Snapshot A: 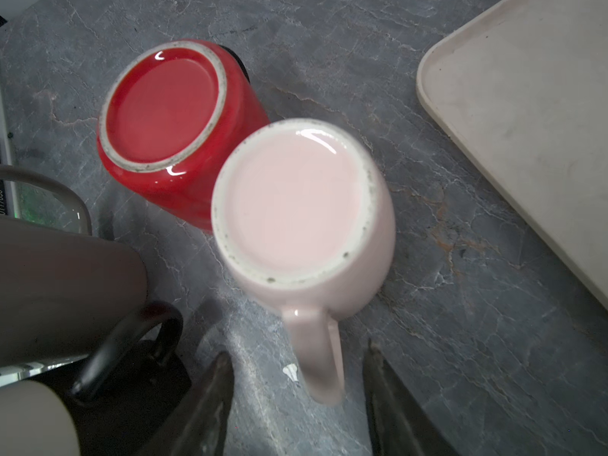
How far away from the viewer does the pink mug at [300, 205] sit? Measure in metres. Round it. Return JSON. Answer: {"value_m": 0.08}
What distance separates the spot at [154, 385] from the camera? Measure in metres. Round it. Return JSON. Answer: {"value_m": 0.15}
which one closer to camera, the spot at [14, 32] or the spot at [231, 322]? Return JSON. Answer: {"value": "spot at [231, 322]"}
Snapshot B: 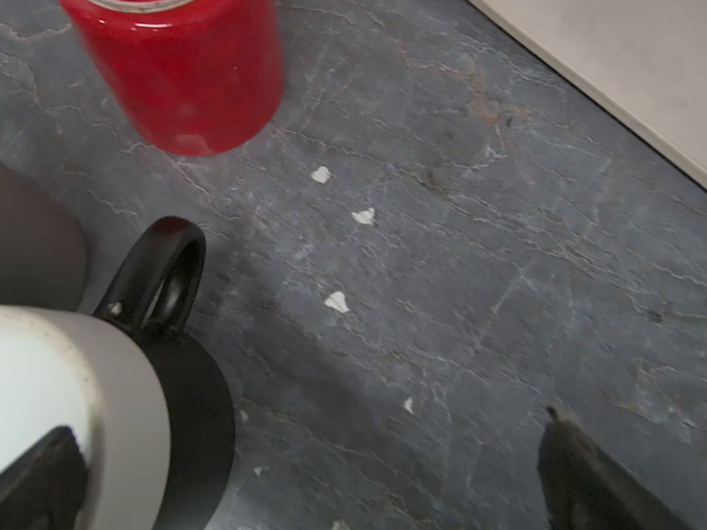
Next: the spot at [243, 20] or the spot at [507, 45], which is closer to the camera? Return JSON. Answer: {"value": "spot at [243, 20]"}
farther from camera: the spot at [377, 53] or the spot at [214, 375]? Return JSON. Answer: {"value": "spot at [377, 53]"}
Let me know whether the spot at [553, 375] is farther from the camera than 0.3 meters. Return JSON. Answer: {"value": false}
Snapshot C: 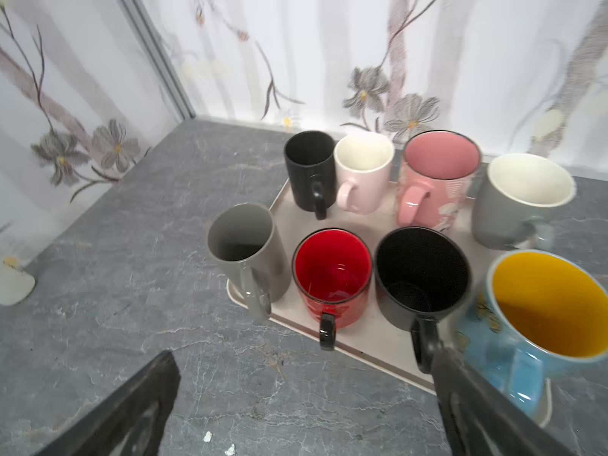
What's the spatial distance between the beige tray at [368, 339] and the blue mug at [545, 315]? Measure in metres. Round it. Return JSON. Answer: {"value_m": 0.17}
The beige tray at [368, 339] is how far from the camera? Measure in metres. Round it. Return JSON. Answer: {"value_m": 0.32}
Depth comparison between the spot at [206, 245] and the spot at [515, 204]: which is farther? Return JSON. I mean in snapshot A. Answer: {"value": "spot at [206, 245]"}
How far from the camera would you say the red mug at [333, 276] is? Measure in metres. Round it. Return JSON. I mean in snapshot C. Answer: {"value_m": 0.35}
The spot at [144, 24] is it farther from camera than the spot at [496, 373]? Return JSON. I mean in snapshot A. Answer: {"value": true}
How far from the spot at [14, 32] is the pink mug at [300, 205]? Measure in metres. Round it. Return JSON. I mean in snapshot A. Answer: {"value_m": 0.49}
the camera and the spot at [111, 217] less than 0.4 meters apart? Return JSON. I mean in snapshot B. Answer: {"value": true}
